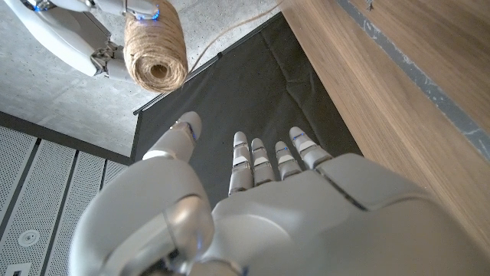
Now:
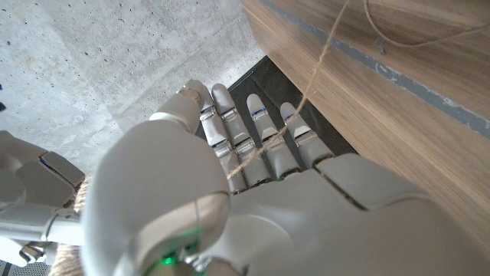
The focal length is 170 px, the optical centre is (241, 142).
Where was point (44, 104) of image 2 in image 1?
hidden
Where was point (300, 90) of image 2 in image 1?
[305, 52]
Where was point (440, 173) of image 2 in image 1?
[394, 131]
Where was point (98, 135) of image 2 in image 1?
hidden
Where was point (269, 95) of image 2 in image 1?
[275, 54]
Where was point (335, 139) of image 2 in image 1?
[324, 101]
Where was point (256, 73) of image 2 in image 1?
[266, 29]
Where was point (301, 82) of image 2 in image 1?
[306, 42]
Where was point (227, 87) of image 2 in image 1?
[236, 39]
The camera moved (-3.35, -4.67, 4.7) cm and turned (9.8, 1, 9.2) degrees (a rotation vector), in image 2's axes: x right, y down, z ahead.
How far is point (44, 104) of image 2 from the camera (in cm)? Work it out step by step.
In image 1: hidden, so can't triangulate
Depth by eye ~ 68.7 cm
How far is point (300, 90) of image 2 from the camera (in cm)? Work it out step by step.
In image 1: (305, 52)
Lens distortion: small, but non-square pixels can throw off triangulation
Depth by eye ~ 59.7 cm
